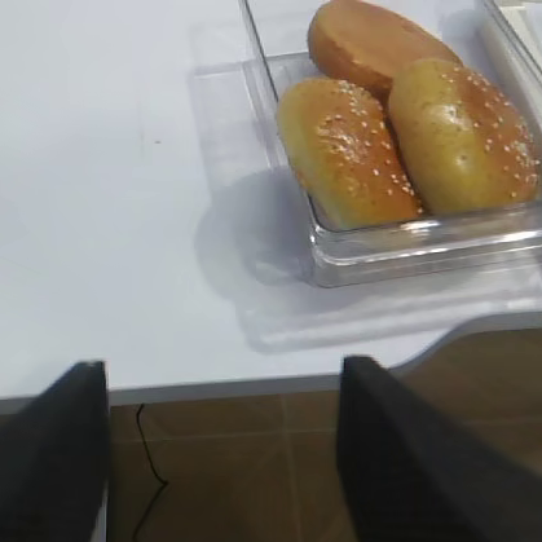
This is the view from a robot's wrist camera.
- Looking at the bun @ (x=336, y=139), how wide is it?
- 4.9 centimetres
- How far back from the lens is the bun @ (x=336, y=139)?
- 29.1 centimetres
